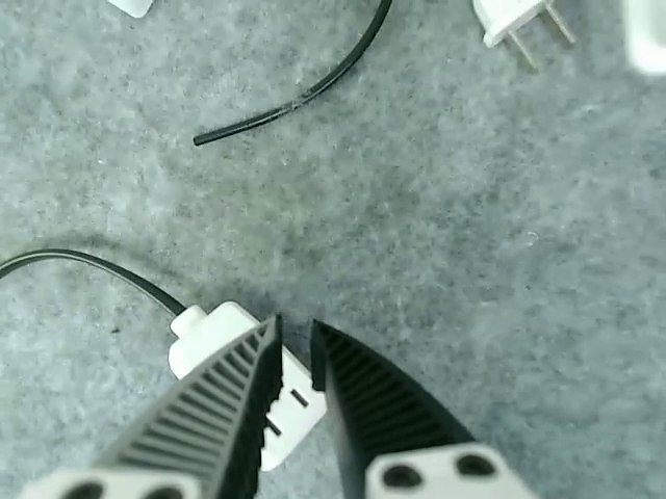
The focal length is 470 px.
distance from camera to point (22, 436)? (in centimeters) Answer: 18.2 centimeters
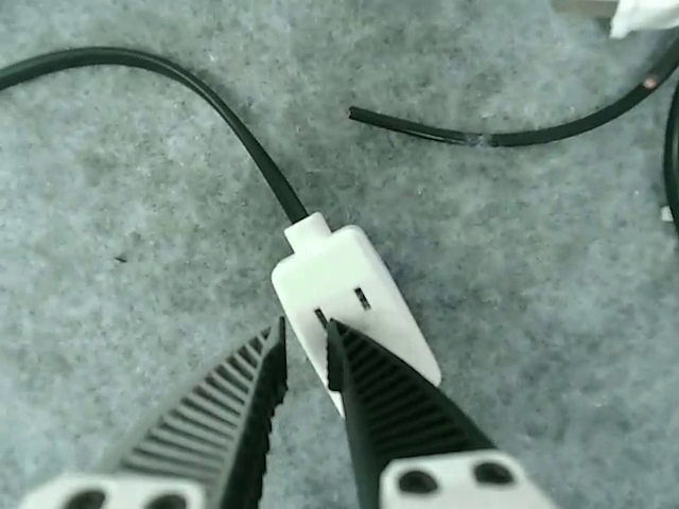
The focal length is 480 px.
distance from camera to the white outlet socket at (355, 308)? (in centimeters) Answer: 12.9 centimeters
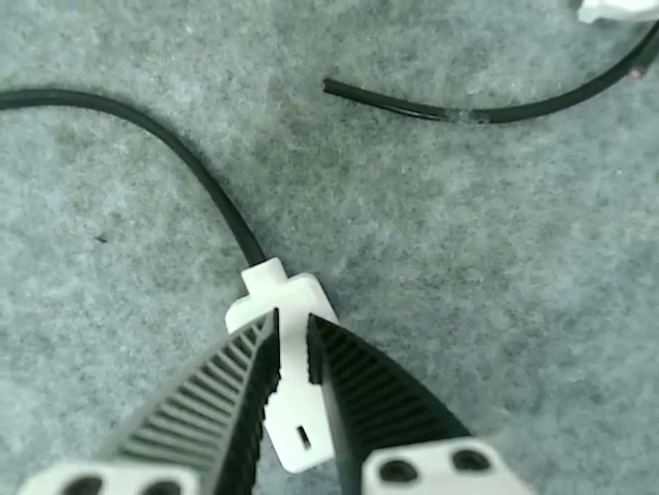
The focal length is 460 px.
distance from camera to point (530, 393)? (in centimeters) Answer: 14.8 centimeters
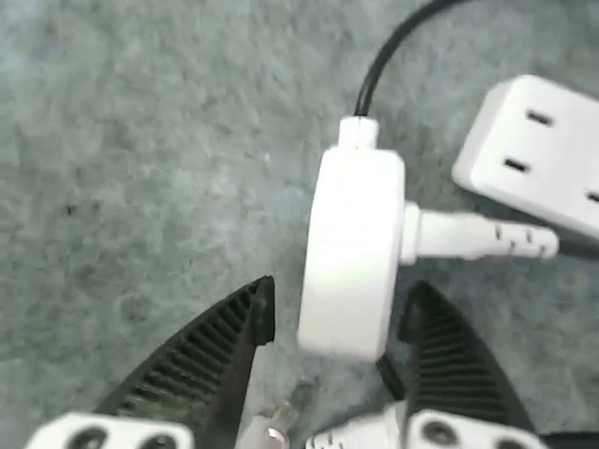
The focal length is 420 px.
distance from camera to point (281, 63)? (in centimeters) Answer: 11.8 centimeters
